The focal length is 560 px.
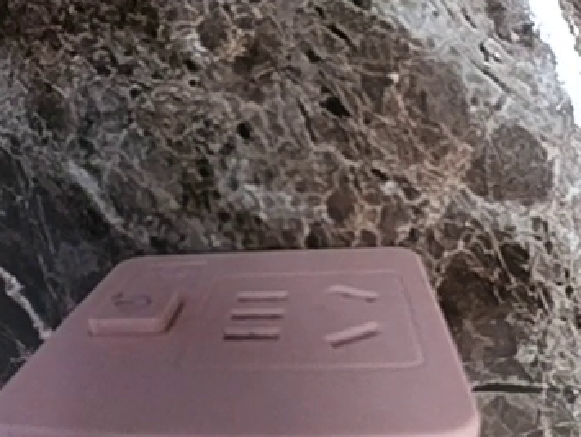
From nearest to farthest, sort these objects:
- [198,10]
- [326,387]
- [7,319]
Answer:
[326,387] < [198,10] < [7,319]

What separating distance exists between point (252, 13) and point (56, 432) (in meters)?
0.08

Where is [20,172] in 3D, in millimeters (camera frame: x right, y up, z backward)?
(-57, 10, -109)

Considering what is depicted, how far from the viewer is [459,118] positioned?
10.0cm

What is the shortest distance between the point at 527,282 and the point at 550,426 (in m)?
0.04

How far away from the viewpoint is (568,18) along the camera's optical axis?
9.2cm

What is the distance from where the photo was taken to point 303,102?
101mm

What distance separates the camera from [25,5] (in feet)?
0.32

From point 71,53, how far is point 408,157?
0.07 m

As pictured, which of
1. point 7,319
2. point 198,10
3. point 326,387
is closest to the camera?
point 326,387

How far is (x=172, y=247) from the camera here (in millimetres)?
111

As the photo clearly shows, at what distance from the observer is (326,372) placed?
0.07 m

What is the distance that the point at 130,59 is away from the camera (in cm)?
10.1

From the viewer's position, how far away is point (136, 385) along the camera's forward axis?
6.7 cm

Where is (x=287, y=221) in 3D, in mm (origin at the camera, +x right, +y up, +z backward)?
(-1, -1, -108)

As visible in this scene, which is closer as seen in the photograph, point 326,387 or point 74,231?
point 326,387

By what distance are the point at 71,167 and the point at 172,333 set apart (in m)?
0.05

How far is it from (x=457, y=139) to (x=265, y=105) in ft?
0.12

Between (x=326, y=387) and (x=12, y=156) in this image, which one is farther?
(x=12, y=156)

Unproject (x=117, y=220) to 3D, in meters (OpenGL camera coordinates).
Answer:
(-0.035, 0.000, -0.110)

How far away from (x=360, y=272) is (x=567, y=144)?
4.7 cm

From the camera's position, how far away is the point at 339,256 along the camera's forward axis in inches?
4.09

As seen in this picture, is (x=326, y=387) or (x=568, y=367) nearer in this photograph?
(x=326, y=387)
